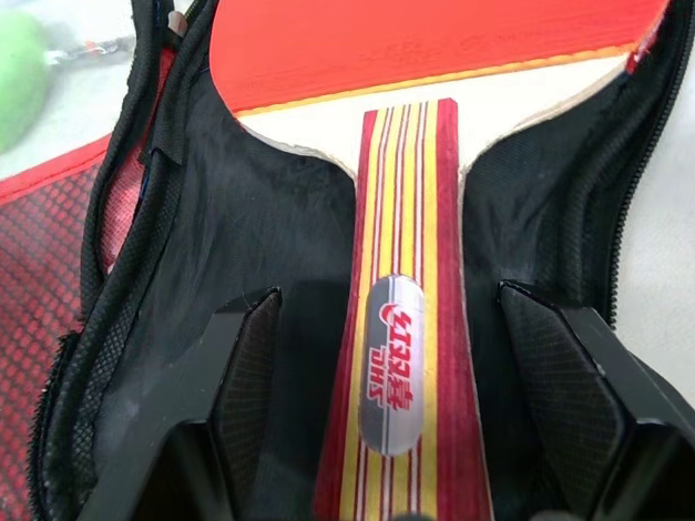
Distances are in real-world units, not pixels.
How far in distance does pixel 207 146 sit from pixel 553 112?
0.110 metres

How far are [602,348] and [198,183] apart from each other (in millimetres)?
125

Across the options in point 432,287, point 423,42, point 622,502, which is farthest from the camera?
point 423,42

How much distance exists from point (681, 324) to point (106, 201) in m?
0.170

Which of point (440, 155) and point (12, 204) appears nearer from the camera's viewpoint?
point (440, 155)

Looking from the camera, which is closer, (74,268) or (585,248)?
(585,248)

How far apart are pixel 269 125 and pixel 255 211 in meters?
0.028

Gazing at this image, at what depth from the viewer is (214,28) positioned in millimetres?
170

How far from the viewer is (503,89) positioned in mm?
117

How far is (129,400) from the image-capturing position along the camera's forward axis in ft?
0.384

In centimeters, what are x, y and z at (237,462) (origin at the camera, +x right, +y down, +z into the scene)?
(-1.8, 3.3, 7.0)

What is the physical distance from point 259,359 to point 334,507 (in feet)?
0.101

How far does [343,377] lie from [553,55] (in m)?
0.100

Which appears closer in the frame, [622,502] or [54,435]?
[622,502]

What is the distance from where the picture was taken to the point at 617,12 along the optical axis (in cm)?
11.4

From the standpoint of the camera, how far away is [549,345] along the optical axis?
8.1cm

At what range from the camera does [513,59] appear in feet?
0.391

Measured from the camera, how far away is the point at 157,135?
0.150 metres

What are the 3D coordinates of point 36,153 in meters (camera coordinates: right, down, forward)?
(-0.129, -0.044, 0.179)

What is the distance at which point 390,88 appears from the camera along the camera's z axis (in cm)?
12.8

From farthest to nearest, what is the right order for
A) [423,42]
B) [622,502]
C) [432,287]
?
[423,42] > [432,287] > [622,502]

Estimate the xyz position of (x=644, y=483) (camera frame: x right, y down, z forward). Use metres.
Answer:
(0.042, 0.032, 0.062)

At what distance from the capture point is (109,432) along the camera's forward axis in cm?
11.4
